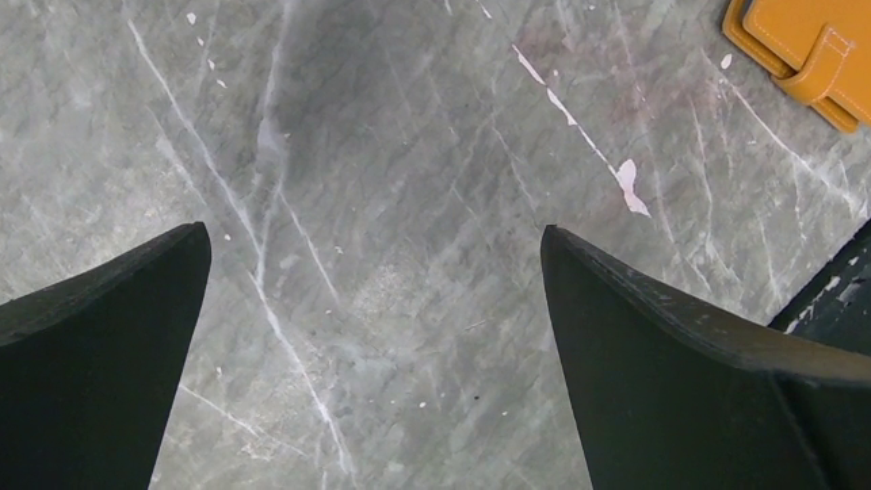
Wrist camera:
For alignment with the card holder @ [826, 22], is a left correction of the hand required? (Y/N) N
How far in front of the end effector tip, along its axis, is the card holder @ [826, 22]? ~0.161 meters
